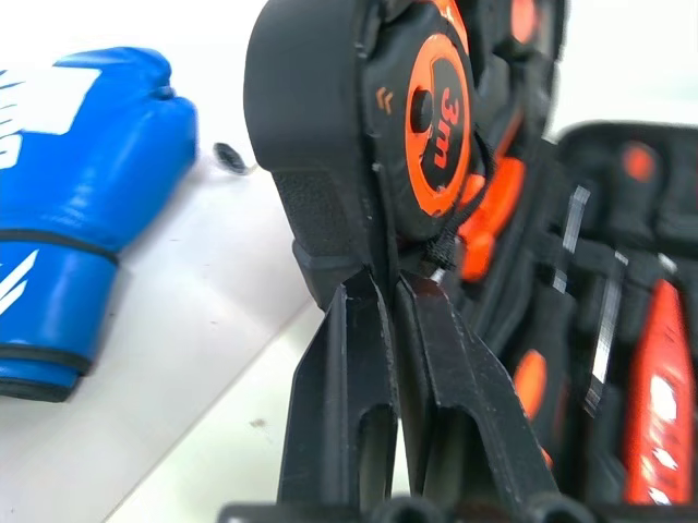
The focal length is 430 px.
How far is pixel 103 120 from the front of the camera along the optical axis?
20.3cm

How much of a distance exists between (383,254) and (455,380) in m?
0.039

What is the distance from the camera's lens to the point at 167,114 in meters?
0.222

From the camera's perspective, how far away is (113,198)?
19.7 centimetres

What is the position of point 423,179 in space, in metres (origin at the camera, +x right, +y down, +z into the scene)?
(0.018, -0.020, 0.103)

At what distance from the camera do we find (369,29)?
0.077 m

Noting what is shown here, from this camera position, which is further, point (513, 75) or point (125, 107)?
point (125, 107)

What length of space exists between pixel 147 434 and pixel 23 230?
0.100m

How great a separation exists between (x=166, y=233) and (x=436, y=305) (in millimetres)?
213

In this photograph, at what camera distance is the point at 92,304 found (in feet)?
0.600

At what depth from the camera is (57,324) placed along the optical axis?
169mm

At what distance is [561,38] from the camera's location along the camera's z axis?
7.80 inches

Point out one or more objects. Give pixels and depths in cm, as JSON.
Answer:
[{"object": "tape measure", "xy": [436, 109], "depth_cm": 10.1}]

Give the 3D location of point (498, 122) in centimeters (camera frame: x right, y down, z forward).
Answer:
(5.4, -5.1, 15.4)

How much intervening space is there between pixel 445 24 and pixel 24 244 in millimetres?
181

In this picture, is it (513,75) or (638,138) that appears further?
(638,138)

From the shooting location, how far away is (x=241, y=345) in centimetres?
19.0
